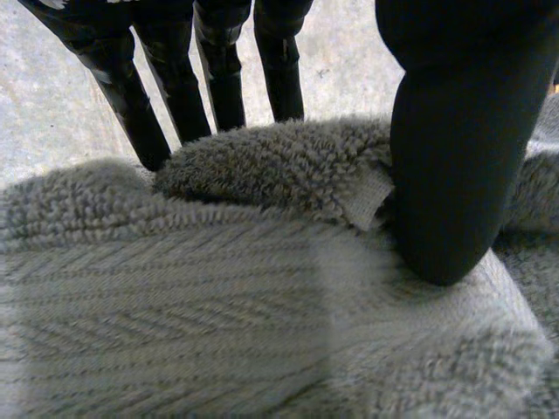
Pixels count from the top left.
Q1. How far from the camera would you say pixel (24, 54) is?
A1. approx. 45.5 cm

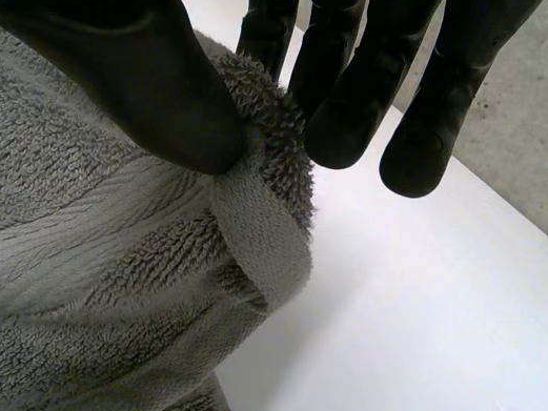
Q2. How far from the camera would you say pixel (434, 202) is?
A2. approx. 47.0 cm

